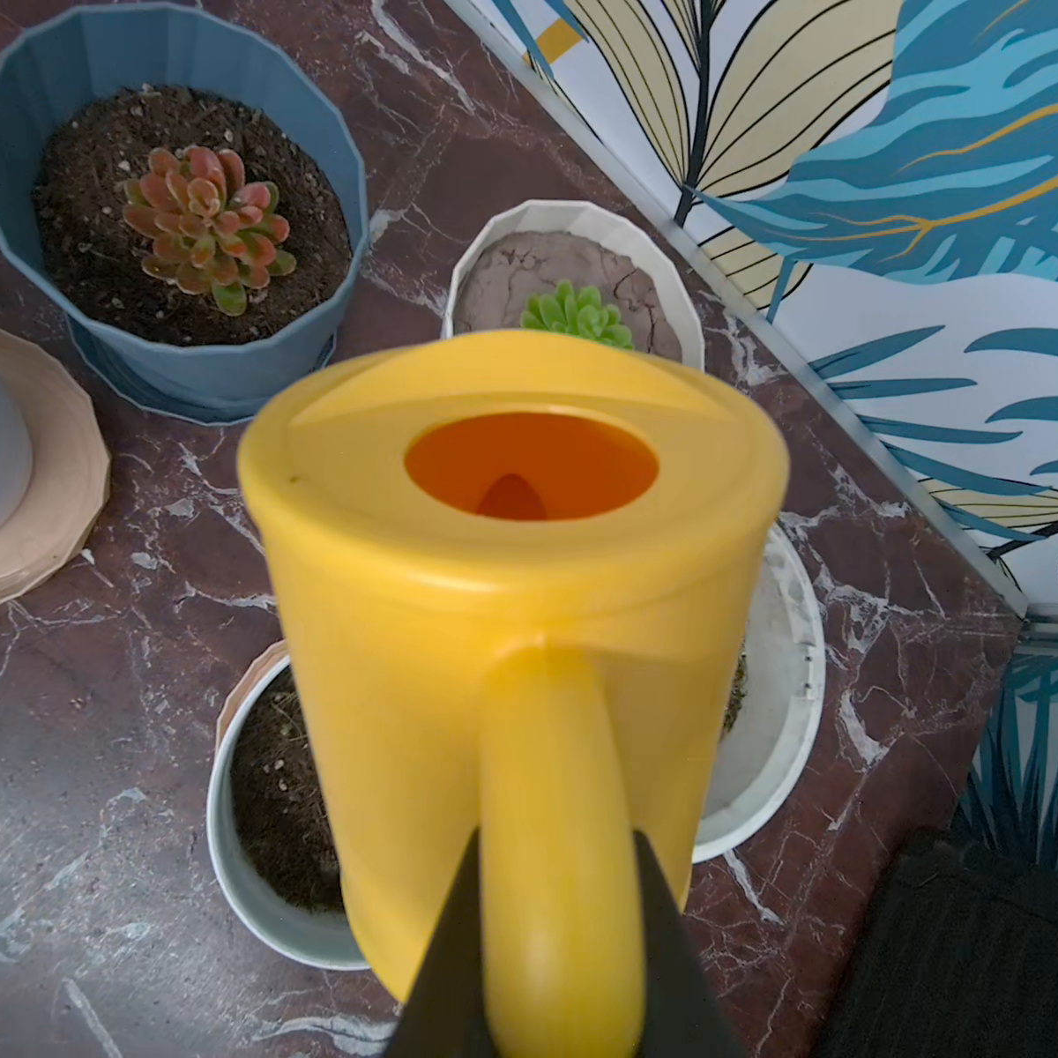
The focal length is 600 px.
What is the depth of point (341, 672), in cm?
8.5
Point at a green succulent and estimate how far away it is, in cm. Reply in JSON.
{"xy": [572, 310], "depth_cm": 29.0}
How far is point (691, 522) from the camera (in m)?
0.081
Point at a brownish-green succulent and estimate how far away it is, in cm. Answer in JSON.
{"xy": [208, 218], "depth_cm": 24.9}
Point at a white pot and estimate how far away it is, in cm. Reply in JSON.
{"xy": [543, 214], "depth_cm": 29.6}
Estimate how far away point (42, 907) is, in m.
0.296
